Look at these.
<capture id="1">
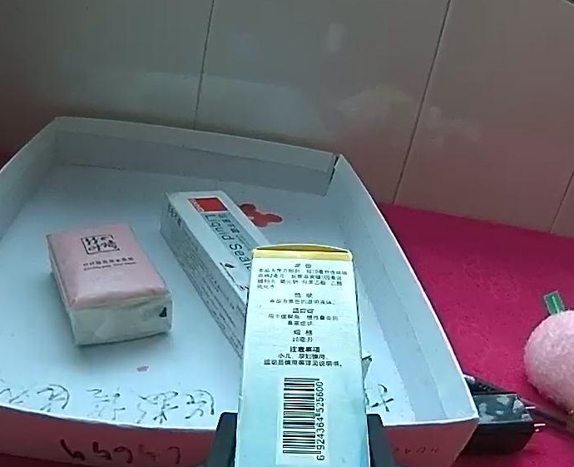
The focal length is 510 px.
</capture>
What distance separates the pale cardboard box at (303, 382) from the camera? It's about 9.8 centimeters away.
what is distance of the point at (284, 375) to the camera 9.9 centimeters, roughly.
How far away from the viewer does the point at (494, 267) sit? About 41.7 centimeters from the camera.
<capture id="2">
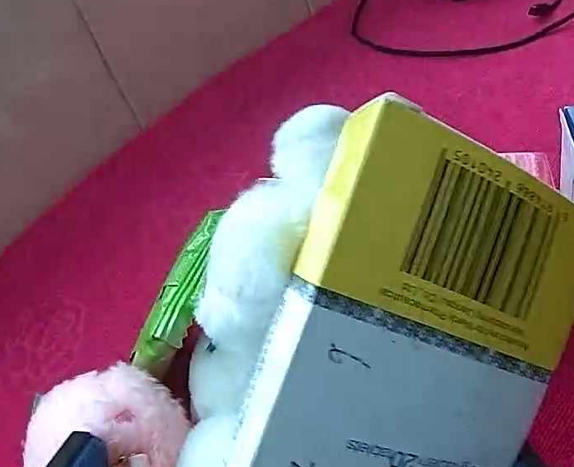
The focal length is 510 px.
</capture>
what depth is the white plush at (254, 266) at Close to 9.6 centimeters.
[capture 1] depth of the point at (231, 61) Around 41.6 centimeters.
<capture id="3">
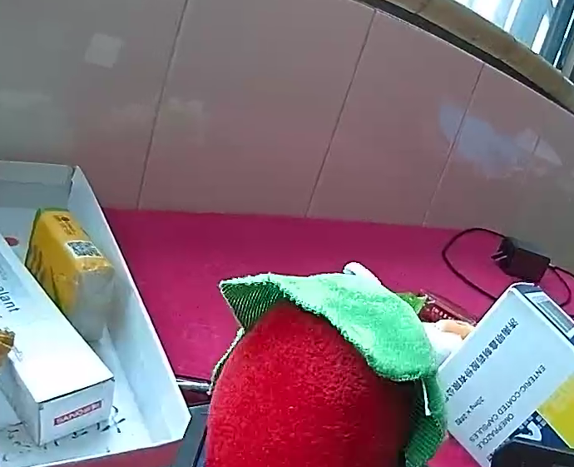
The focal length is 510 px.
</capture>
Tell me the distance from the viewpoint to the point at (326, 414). Approximately 8.5 centimeters.
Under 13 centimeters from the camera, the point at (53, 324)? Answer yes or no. no
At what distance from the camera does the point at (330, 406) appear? Approximately 8.6 centimeters.
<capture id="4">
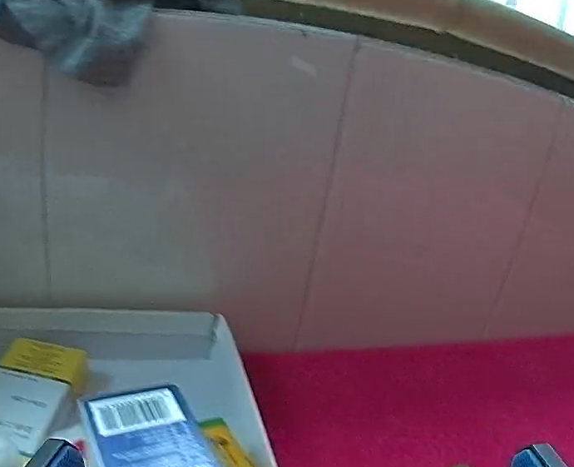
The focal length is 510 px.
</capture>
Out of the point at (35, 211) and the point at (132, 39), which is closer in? Looks like the point at (132, 39).
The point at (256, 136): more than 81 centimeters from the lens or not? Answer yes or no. no
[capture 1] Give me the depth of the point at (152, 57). I'd say 40.7 centimeters.
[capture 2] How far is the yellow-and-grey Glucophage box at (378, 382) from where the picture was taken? Roughly 8.3 centimeters from the viewpoint.
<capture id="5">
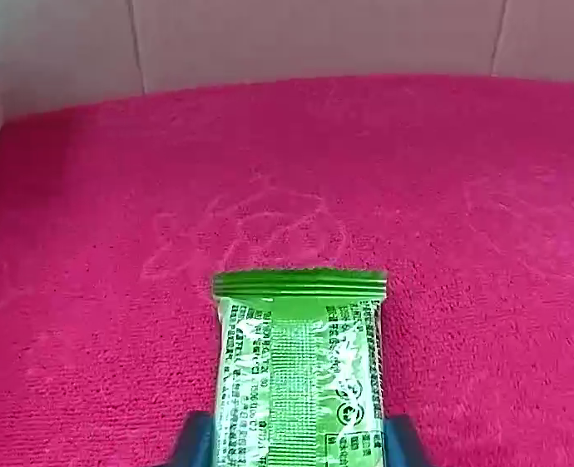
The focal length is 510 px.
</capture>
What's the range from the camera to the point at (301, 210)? It's 18.7 centimeters away.
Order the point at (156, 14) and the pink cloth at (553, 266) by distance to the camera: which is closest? The pink cloth at (553, 266), I think.
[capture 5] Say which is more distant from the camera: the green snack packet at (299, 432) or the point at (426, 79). It would be the point at (426, 79).
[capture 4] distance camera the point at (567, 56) 41.1 centimeters.
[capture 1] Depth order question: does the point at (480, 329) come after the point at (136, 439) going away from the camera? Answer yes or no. yes
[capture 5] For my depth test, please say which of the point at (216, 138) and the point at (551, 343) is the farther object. The more distant is the point at (216, 138).
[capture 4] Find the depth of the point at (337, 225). About 38.2 centimeters.
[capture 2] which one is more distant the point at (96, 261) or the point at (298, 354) Farther: the point at (96, 261)
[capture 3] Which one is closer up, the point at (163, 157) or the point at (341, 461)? Pretty sure it's the point at (341, 461).
